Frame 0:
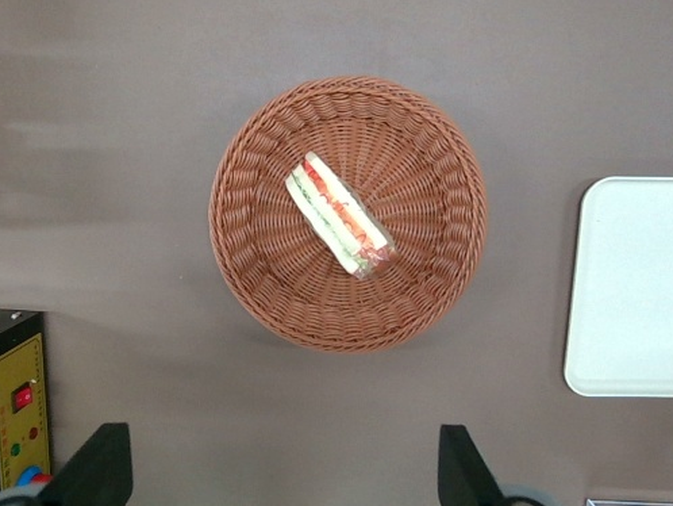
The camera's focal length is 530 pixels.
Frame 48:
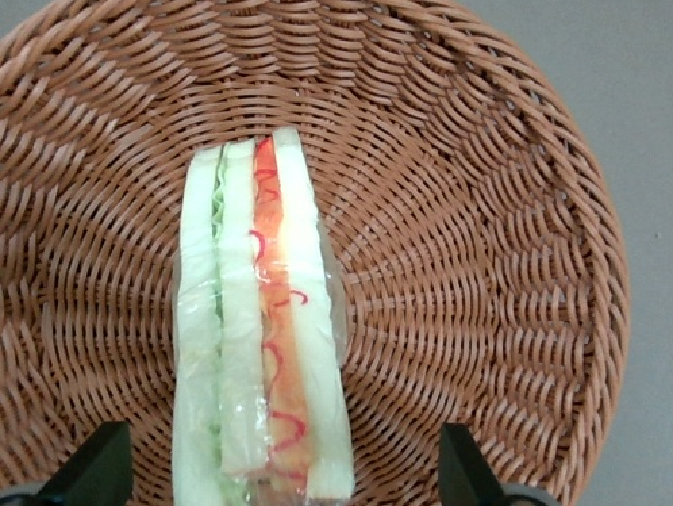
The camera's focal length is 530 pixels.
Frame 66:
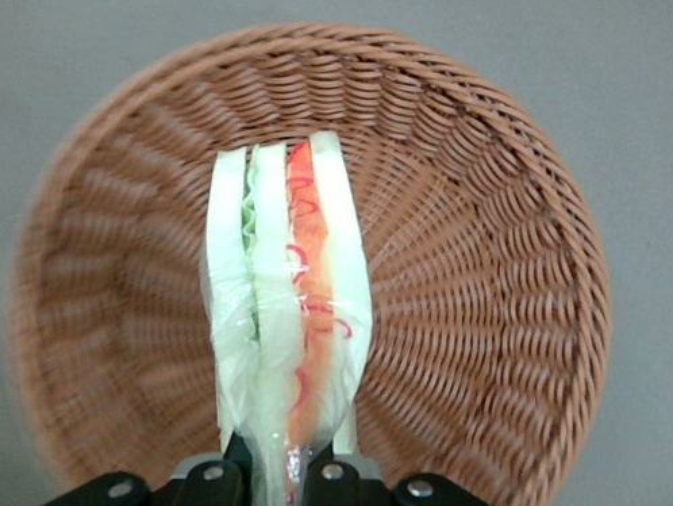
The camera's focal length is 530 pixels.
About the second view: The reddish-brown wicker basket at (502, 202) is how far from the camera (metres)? Somewhere near 0.242 m.
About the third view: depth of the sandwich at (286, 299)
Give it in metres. Around 0.140 m.
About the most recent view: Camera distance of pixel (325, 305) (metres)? The depth is 0.141 m.
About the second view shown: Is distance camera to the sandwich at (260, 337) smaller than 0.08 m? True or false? false
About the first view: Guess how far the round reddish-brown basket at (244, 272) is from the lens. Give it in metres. Maybe 0.584 m.
